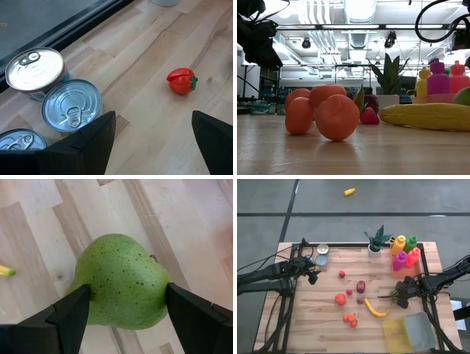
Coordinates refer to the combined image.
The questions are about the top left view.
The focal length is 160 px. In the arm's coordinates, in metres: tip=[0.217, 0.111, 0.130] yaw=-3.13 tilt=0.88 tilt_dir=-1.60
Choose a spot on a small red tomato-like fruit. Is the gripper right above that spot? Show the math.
Small red tomato-like fruit: at (181, 80)
Spot straight below the gripper: (143, 151)
Offset right in the image ≈ 0.062 m
Offset up in the image ≈ 0.104 m
Image right, in the arm's axes = (cos(yaw), sin(yaw)) = (cos(-3.13), sin(-3.13)) = (-1.000, -0.012)
Image up, in the arm's axes = (-sin(yaw), cos(yaw)) = (0.012, -1.000)
Move = offset right · image right + offset up · image up = 0.062 · (-1.000, -0.012) + 0.104 · (0.012, -1.000) = (-0.061, -0.105) m
Target = tip + move = (0.217, 0.111) + (-0.061, -0.105) = (0.156, 0.006) m
Length of the move = √((-0.061)² + (-0.105)²) = 0.121 m
Lined up (within 0.02 m)? 0.121 ≥ 0.02, so no
